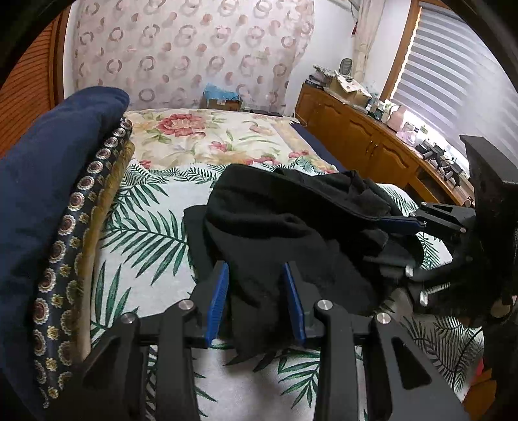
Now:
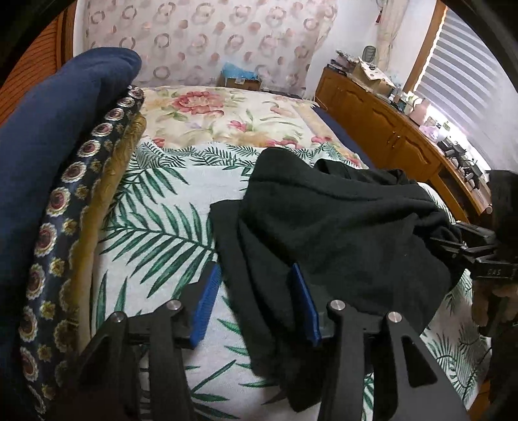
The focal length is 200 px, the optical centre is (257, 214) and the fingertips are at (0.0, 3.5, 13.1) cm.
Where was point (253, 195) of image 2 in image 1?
[217, 201]
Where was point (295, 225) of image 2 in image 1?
[257, 225]
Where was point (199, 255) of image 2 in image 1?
[175, 246]
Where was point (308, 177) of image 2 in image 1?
[264, 184]
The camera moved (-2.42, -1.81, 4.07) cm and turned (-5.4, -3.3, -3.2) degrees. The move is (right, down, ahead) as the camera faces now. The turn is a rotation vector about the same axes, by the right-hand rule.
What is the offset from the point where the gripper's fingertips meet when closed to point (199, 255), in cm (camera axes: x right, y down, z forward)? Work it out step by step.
In image 1: (175, 246)
Lens distortion: small
Corrected for the turn = (175, 246) rotated by (5.4, 3.3, 3.2) degrees = (188, 222)
Shift in y = 222 - 255 = -33 px
Pixels from centre = 222 - 214 = 8 px
Depth = (focal length · move down - pixels from centre · move ahead) / shift = (200 · (-1.81) - 8 · 4.07) / (-33) = (-362 - 32.56) / (-33) = -394.56 / (-33) = 12.0 cm
Right of the camera = (x - centre x) · depth / focal length = (199 - 257) · 12.0 / 200 = -3.5 cm
Down from the camera = (y - centre y) · depth / focal length = (255 - 214) · 12.0 / 200 = 2.5 cm
From the fingertips = (right, down, depth) - fingertips = (-3.5, 2.5, 12.0) - (0.0, 3.5, 13.1) = (-3.5, -1.0, -1.1) cm
Between the fingers? maybe
